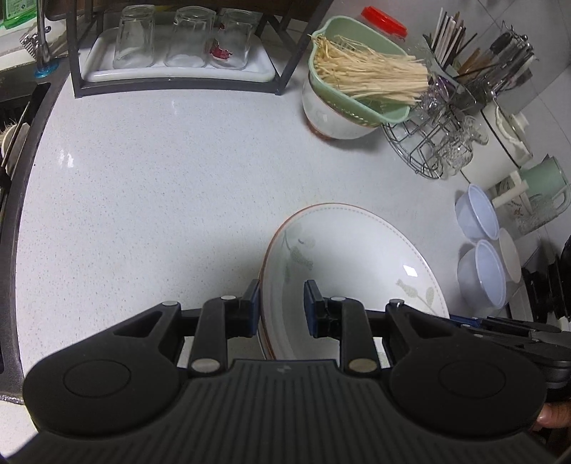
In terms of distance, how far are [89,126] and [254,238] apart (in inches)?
8.69

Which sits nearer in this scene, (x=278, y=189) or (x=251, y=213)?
(x=251, y=213)

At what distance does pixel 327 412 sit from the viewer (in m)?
0.045

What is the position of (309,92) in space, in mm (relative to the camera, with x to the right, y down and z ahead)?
(28, -154, 289)

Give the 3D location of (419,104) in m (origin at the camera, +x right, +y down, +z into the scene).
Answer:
(0.237, -0.212, 0.402)

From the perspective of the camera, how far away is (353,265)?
223 mm

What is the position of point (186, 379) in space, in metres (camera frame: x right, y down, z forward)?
(-0.024, 0.038, 0.055)

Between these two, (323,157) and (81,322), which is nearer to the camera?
(81,322)

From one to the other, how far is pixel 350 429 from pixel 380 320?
6.2 cm

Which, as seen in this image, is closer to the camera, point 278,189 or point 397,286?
point 397,286

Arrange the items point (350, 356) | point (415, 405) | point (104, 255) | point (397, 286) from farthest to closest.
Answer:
point (397, 286), point (104, 255), point (350, 356), point (415, 405)

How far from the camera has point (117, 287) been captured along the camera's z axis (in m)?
0.178

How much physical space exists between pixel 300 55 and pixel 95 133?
26.5cm

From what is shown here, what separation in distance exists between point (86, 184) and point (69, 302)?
109 millimetres

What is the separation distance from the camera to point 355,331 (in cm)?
7.8

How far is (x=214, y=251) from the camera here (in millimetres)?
226

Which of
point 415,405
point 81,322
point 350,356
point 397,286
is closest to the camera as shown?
point 415,405

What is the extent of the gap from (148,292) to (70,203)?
11.3 cm

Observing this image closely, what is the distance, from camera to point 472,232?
1.313 feet

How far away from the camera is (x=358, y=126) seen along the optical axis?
288mm

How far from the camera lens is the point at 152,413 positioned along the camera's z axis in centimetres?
4.0

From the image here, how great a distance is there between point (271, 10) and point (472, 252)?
1.527 ft

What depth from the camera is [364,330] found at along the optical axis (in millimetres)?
78
